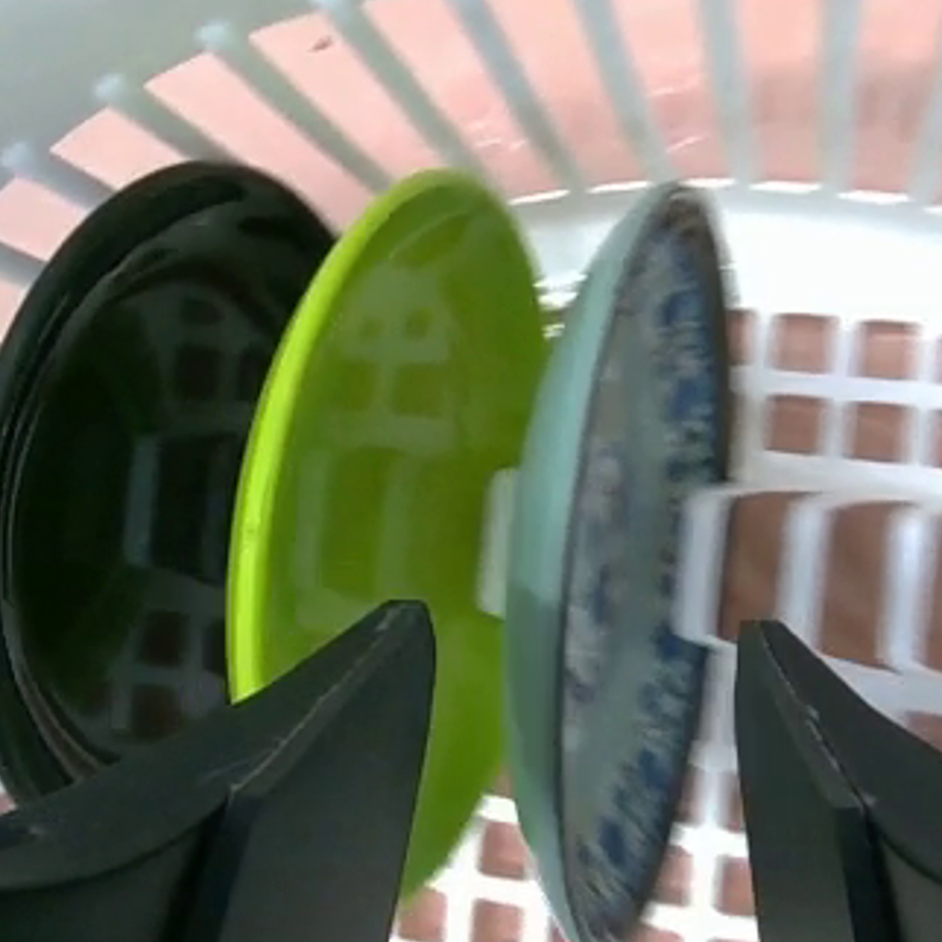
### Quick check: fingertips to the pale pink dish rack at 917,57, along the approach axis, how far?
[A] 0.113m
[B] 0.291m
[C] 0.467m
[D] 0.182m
A

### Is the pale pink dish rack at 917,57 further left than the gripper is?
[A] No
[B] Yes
A

